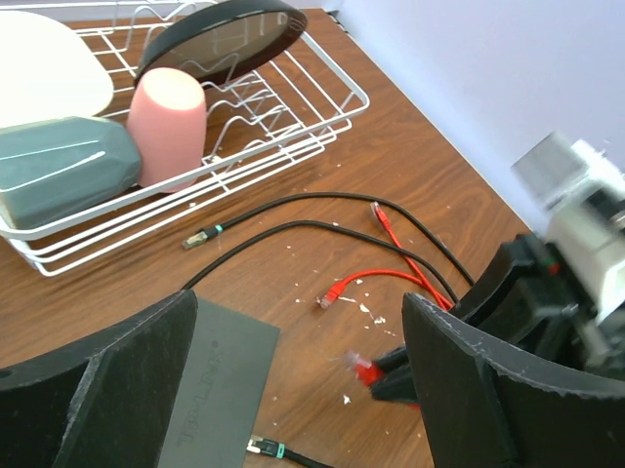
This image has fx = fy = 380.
> Which side of the loose red plug at (333, 295), right or left from the camera's view, can a gripper come in from sideways with no risk of bumping the switch at (211, 380)?
right
> If a person described the pink cup at (168, 122) as being to the left of the loose red plug at (333, 295) here, did they get it right?
yes
> Suppose the pink cup at (168, 122) gets nudged to the left in the picture; would it end up more centred?
no
